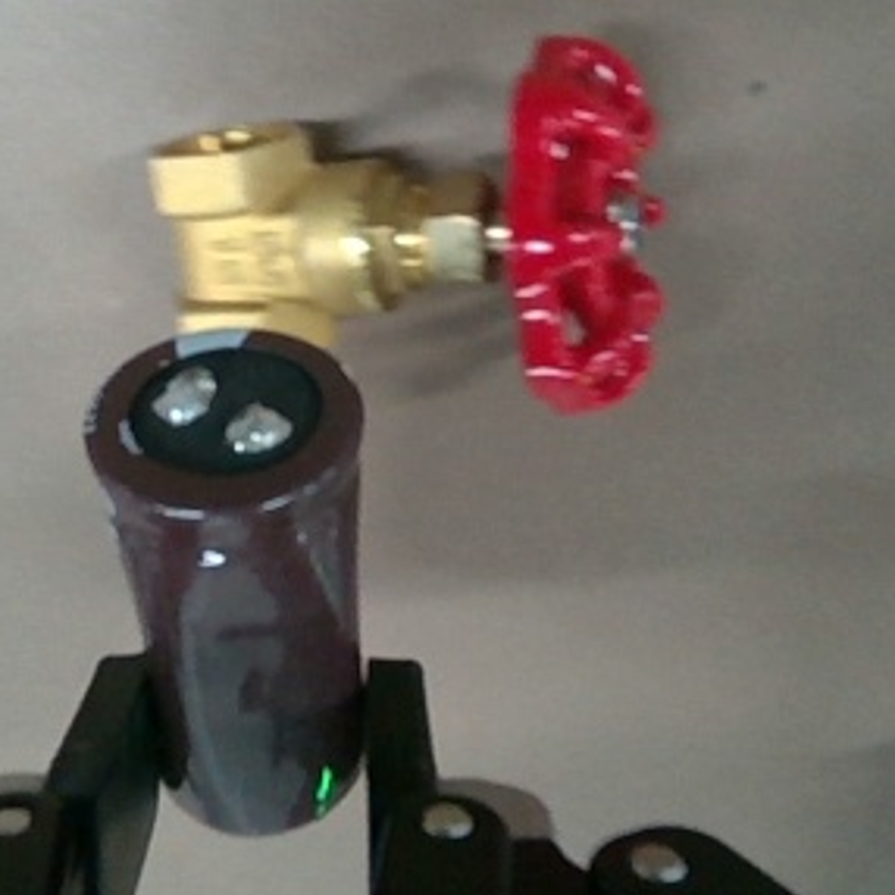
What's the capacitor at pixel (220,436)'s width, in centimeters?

~2.5 cm.

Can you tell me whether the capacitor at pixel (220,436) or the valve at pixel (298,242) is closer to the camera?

The capacitor.

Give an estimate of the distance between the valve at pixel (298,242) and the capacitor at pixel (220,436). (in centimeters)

~5.2 cm.

